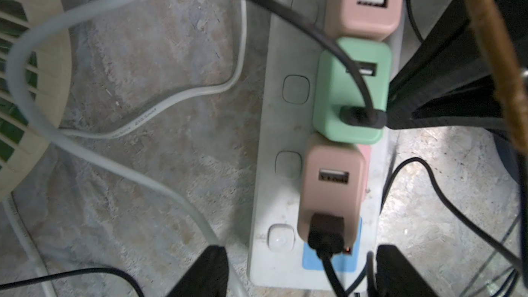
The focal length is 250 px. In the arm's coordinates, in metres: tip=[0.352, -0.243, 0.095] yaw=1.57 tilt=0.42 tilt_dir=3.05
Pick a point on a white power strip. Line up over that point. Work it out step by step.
White power strip: at (283, 264)
Going straight down, the gripper lands at: (299, 233)
Gap right in the image ≈ -0.008 m
Gap up in the image ≈ -0.038 m
Image right, in the arm's axes = (cos(yaw), sin(yaw)) = (cos(1.57), sin(1.57)) = (0.001, 1.000)
Image up, in the arm's axes = (-sin(yaw), cos(yaw)) = (-1.000, 0.001)
Move = gap right × image right + gap up × image up = -0.008 × (0.001, 1.000) + (-0.038) × (-1.000, 0.001) = (0.038, -0.008) m
Target = tip + move = (0.352, -0.243) + (0.038, -0.008) = (0.390, -0.251) m
Length of the move = √(0.038² + (-0.008)²) = 0.039 m
Already lined up (within 0.02 m)? 0.039 ≥ 0.02, so no
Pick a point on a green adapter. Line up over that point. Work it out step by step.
Green adapter: at (336, 91)
Going straight down, the gripper lands at: (299, 233)
Gap right in the image ≈ 0.015 m
Gap up in the image ≈ 0.058 m
Image right, in the arm's axes = (cos(yaw), sin(yaw)) = (cos(1.57), sin(1.57)) = (0.001, 1.000)
Image up, in the arm's axes = (-sin(yaw), cos(yaw)) = (-1.000, 0.001)
Move = gap right × image right + gap up × image up = 0.015 × (0.001, 1.000) + 0.058 × (-1.000, 0.001) = (-0.058, 0.015) m
Target = tip + move = (0.352, -0.243) + (-0.058, 0.015) = (0.294, -0.228) m
Length of the move = √((-0.058)² + 0.015²) = 0.060 m
Already lined up (within 0.02 m)? 0.060 ≥ 0.02, so no
